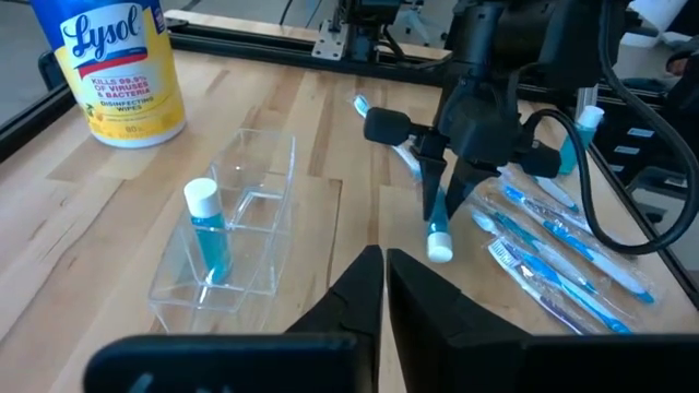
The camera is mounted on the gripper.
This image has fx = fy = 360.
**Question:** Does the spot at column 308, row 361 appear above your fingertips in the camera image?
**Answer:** No

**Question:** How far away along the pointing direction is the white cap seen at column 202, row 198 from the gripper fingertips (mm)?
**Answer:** About 139 mm

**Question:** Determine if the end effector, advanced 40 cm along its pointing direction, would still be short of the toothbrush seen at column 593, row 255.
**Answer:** No

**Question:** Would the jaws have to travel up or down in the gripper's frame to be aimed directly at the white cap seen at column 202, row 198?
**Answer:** Down

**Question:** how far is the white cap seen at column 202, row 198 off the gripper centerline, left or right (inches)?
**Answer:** 4.6 in left

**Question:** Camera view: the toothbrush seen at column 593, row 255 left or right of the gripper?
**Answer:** Right

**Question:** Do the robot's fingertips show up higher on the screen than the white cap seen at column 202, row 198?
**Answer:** No

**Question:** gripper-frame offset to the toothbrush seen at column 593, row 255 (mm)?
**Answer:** 249 mm right / 130 mm down / 239 mm forward

